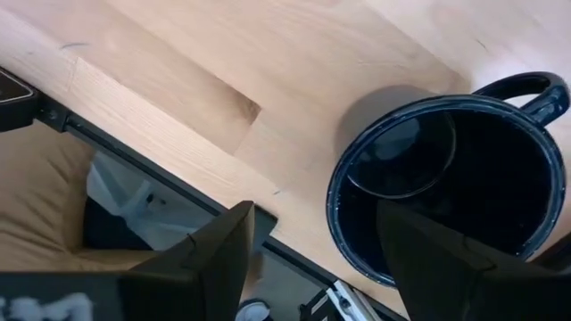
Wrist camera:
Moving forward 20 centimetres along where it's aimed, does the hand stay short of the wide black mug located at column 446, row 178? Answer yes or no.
no
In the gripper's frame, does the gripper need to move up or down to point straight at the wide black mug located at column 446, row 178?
down
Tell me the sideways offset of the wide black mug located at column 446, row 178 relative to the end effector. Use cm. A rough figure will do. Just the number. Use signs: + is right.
+10
